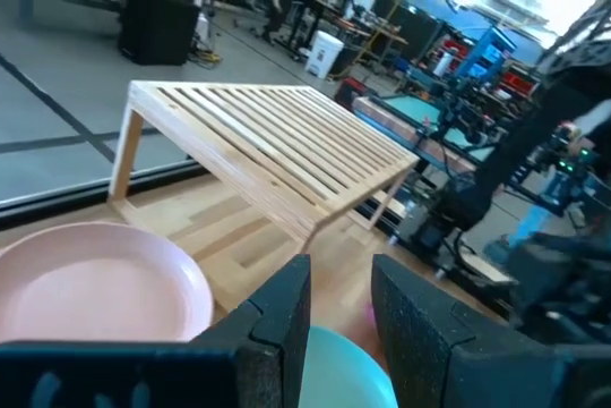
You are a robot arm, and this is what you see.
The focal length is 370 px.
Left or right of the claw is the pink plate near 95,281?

left

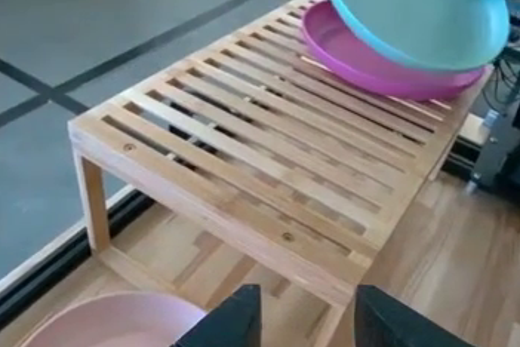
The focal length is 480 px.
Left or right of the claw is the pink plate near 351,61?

right

